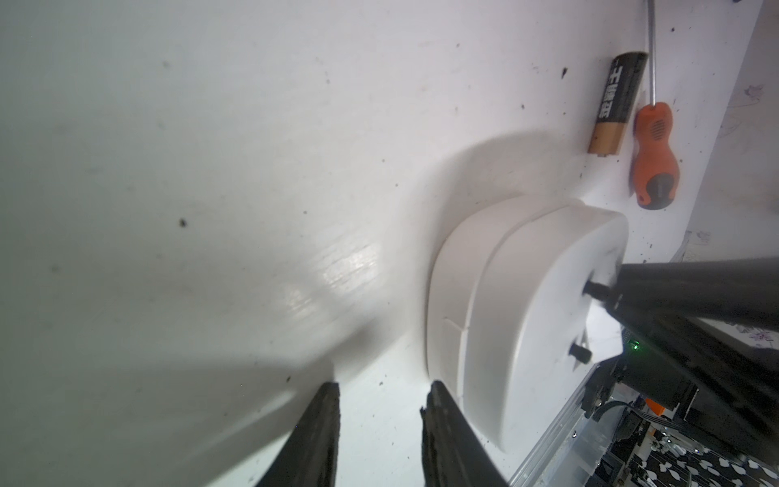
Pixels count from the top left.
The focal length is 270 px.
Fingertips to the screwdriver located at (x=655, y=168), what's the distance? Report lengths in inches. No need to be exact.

Close to 10 in.

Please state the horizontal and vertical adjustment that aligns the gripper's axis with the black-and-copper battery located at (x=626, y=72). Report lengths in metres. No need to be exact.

It's 0.13 m right and 0.10 m up in the gripper's frame.

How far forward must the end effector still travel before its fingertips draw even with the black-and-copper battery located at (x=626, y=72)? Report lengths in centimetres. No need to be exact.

Roughly 10 cm.

